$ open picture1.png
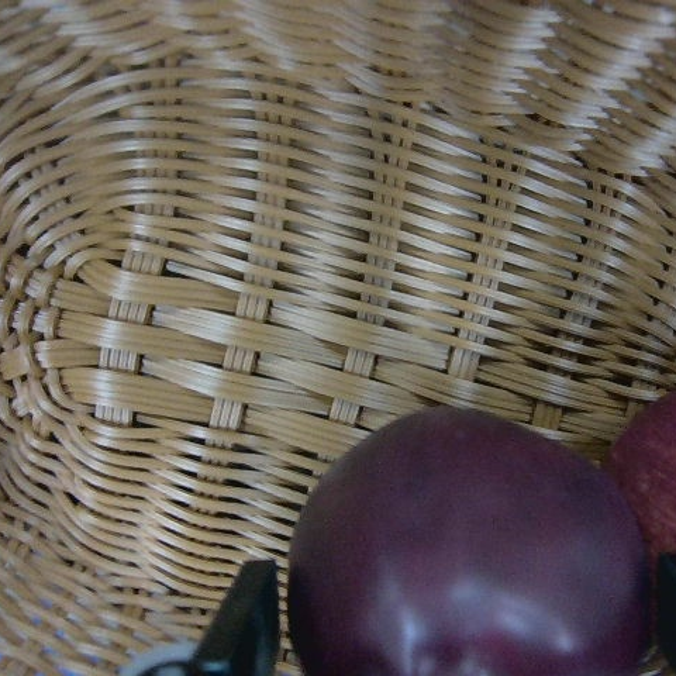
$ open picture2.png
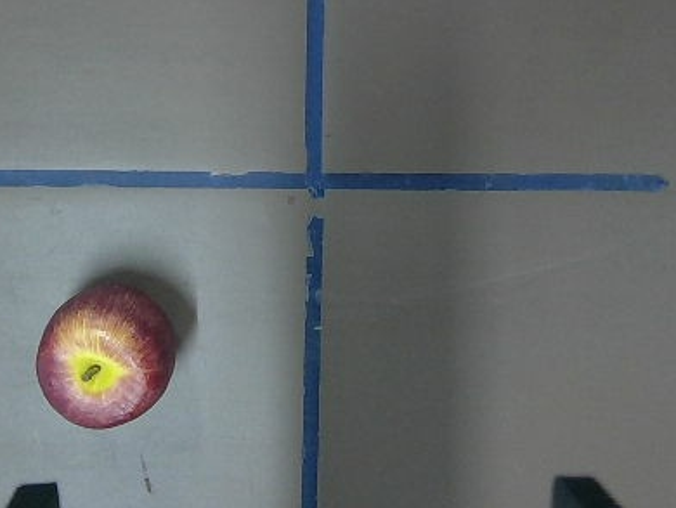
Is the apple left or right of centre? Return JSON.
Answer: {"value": "left"}
